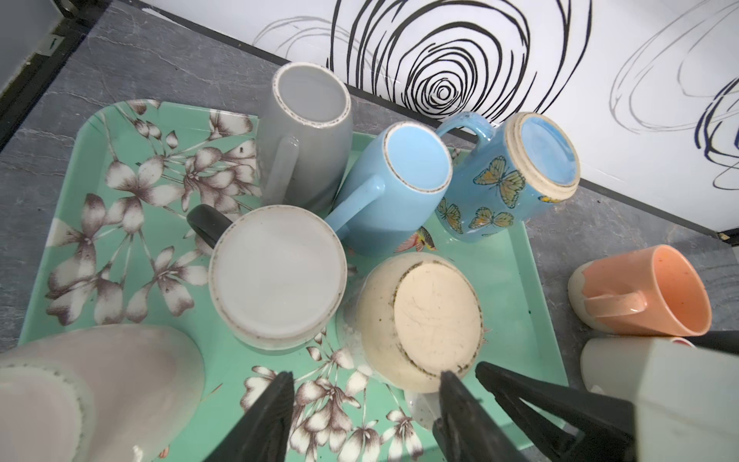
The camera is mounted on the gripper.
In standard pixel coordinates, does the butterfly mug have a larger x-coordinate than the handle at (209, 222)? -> yes
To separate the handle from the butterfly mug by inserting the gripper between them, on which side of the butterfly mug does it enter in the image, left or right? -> left
